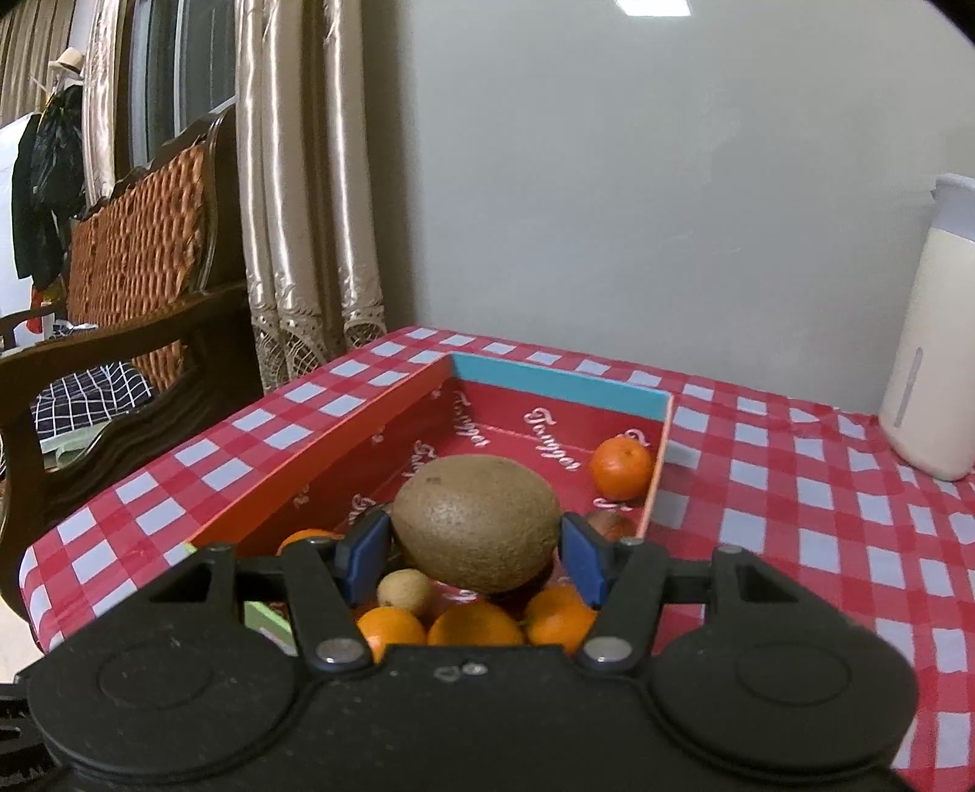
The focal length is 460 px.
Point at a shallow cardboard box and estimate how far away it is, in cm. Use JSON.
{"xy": [342, 463], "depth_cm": 25.1}
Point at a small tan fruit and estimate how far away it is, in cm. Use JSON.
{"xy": [404, 591], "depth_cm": 18.3}
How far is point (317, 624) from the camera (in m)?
0.062
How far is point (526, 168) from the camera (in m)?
0.482
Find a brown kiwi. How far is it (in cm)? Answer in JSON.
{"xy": [477, 521], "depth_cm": 11.9}
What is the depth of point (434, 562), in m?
0.121
